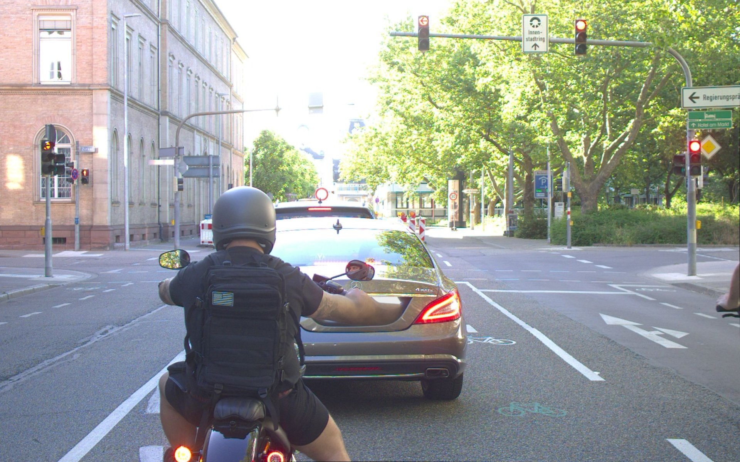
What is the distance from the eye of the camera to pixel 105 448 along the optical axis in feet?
28.0

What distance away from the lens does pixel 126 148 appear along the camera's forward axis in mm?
50726

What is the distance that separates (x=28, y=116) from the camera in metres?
48.3

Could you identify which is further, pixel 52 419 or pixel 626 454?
pixel 52 419

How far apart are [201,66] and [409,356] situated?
60.8 m

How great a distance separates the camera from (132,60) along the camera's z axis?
51.3m

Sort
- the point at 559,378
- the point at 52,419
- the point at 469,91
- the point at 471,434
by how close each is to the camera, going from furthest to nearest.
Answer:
the point at 469,91, the point at 559,378, the point at 52,419, the point at 471,434

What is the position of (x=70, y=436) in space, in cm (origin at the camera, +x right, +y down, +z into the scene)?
(-201, 142, 893)

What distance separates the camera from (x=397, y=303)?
368 inches

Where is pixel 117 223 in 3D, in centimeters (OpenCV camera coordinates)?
(-914, -11, 4830)

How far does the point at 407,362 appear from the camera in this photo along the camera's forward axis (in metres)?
9.22

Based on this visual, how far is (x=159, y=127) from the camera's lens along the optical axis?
188ft

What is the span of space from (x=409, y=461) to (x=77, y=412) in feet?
10.5

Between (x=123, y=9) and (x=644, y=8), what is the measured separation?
2189 cm

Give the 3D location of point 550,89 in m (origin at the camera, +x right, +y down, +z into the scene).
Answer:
(7.93, -5.88, 57.13)

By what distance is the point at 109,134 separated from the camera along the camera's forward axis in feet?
158

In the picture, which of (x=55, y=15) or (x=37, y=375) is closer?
(x=37, y=375)

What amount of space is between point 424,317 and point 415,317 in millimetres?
71

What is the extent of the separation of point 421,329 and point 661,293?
16548 millimetres

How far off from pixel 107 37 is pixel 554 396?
39874 millimetres

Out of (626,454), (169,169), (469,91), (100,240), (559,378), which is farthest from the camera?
(469,91)

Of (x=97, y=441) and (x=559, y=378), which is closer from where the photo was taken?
(x=97, y=441)

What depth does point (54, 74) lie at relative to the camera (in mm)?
48722
